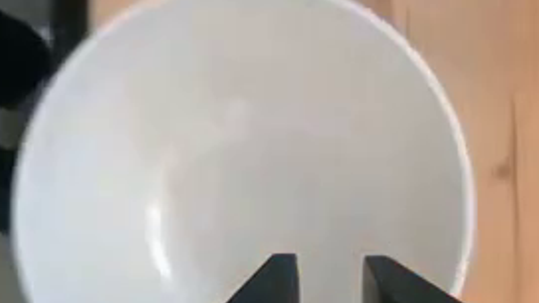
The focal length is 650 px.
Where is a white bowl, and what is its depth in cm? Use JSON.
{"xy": [244, 135], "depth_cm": 26.9}
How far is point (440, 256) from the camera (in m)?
0.208
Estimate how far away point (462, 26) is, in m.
0.269
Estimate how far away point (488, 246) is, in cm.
25.8
